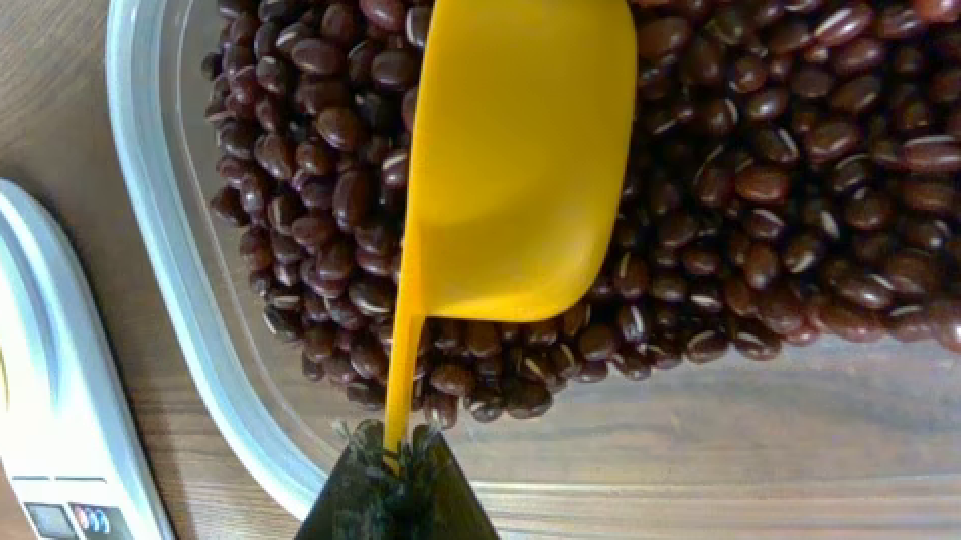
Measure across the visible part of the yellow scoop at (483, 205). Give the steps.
Real size ≈ 3.1 cm
Edge pixels: (410, 196), (613, 221)
Size in pixels = √((613 - 410)² + (221 - 196)²) = 205 px
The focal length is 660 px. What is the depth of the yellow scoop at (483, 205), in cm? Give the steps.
Depth = focal length × real size / size in pixels = 660 × 3.1 / 205 = 10.0 cm
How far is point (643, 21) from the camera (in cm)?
10.2
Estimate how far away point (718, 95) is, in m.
0.10
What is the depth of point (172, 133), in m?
0.13
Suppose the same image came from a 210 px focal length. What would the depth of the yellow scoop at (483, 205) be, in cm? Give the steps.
Depth = focal length × real size / size in pixels = 210 × 3.1 / 205 = 3.2 cm
